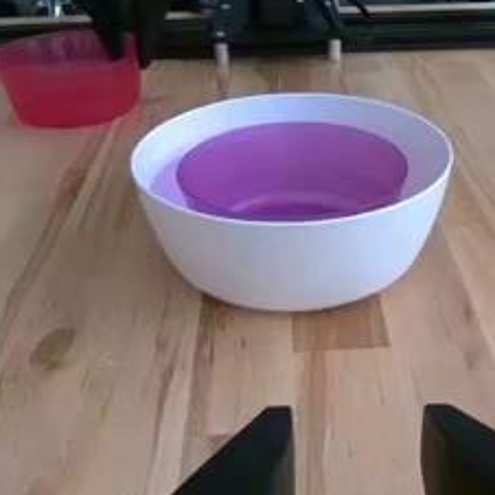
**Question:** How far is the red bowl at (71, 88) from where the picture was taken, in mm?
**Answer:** 533

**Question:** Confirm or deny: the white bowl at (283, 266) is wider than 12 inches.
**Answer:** No.

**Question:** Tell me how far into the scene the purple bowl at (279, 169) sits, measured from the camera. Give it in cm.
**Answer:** 42.3

